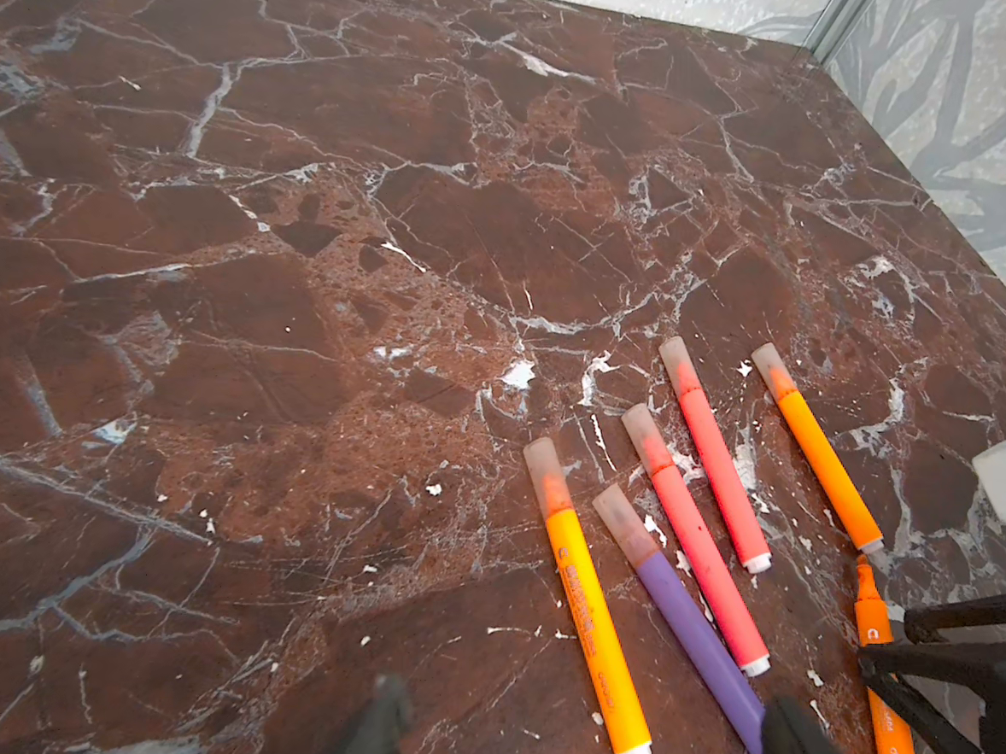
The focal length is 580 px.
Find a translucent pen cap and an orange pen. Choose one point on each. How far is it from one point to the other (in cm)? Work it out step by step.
Translucent pen cap: at (541, 452), depth ≈ 27.7 cm
Orange pen: at (893, 737), depth ≈ 26.7 cm
Difference across the image ≈ 20.5 cm
Depth difference = 27.7 - 26.7 = 1.0 cm
Total distance = √(difference across the image² + depth difference²) = √(20.5² + 1.0²) = 20.5 cm
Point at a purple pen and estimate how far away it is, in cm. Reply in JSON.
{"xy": [728, 684], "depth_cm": 25.2}
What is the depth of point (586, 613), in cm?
24.5
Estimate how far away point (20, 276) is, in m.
0.240
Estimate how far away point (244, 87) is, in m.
0.341
